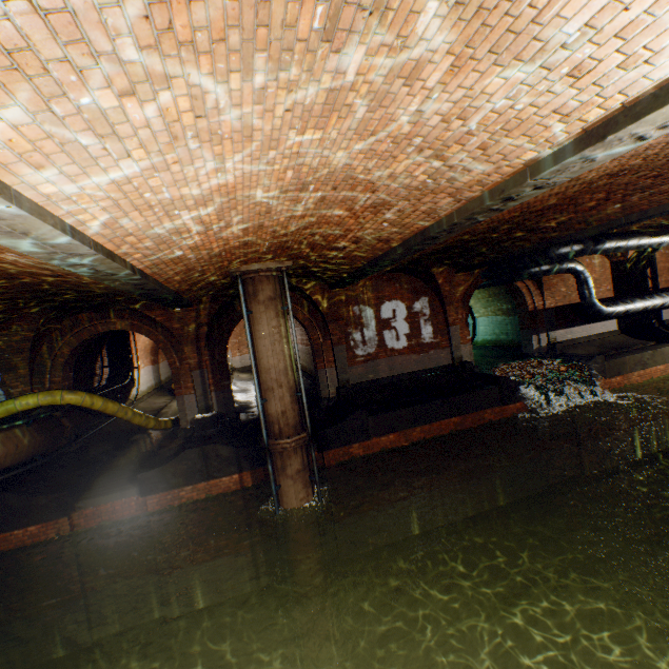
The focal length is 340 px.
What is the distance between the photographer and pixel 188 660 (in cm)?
858

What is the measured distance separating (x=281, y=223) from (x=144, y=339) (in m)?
19.0

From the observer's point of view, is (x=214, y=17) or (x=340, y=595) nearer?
(x=214, y=17)

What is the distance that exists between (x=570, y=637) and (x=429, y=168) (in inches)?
447

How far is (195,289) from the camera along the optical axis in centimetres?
856

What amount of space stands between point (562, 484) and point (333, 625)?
9788 mm

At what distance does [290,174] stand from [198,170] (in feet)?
3.09

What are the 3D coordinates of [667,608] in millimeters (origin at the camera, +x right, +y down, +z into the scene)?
(8450, 6954, 8526)

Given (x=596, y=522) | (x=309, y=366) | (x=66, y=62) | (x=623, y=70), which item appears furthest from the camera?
(x=309, y=366)

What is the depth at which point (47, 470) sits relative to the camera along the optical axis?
9812 mm

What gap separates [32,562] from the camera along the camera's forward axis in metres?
8.53

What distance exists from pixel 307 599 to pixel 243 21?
34.6 ft

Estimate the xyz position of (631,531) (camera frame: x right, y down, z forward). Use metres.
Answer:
(9.70, 6.44, 10.98)

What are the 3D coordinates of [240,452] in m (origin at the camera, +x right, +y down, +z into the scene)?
(-2.71, 3.42, 9.75)

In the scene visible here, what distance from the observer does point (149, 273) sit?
18.6 feet

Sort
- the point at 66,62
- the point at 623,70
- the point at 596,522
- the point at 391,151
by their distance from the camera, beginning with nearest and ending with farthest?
the point at 66,62
the point at 623,70
the point at 391,151
the point at 596,522

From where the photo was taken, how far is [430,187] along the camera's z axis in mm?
4048

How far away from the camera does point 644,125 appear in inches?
103

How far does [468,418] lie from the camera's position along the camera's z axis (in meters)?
11.8

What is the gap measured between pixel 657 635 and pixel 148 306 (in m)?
15.4

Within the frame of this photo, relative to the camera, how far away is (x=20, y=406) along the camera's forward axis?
8.96 metres

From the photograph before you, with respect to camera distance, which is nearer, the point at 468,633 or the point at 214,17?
the point at 214,17

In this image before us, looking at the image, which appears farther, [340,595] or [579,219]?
[340,595]
